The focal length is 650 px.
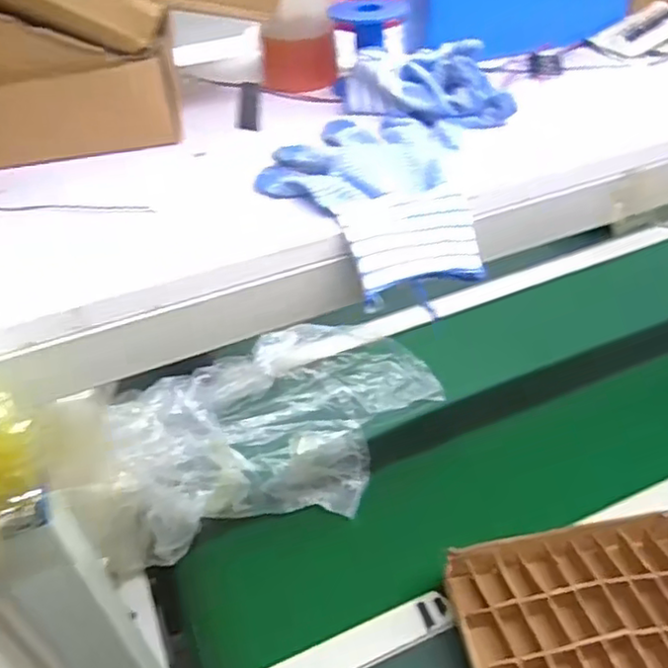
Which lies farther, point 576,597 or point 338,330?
point 338,330

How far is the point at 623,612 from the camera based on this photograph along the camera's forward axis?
2.170 feet

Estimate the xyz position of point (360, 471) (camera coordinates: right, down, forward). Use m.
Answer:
(0.035, 0.185, 0.877)

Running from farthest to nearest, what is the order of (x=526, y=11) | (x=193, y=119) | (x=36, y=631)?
(x=526, y=11), (x=193, y=119), (x=36, y=631)

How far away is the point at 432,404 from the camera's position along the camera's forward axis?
0.937 metres

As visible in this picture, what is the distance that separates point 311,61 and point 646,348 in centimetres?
93.6

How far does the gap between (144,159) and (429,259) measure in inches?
8.78

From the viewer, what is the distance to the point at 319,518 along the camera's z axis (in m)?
0.921

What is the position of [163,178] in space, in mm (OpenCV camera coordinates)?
(-116, -106, 442)

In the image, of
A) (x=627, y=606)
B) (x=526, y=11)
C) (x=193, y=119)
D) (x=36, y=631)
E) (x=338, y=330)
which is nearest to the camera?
(x=36, y=631)

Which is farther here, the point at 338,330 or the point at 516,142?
the point at 338,330

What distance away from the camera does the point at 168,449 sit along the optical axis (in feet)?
2.895

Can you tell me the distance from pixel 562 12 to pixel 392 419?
548 mm

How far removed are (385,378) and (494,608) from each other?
39.6 cm

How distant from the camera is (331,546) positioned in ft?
2.999

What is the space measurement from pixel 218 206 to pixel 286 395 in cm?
58.2

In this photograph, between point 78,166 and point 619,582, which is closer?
point 78,166

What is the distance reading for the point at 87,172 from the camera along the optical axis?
45.4 centimetres

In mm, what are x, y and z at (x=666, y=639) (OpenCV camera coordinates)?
(326, 300, 639)

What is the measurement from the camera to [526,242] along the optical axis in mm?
584

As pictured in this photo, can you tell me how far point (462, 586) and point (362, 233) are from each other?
1.552 ft

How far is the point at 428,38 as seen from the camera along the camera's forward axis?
594mm

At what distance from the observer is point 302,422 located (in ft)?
3.059
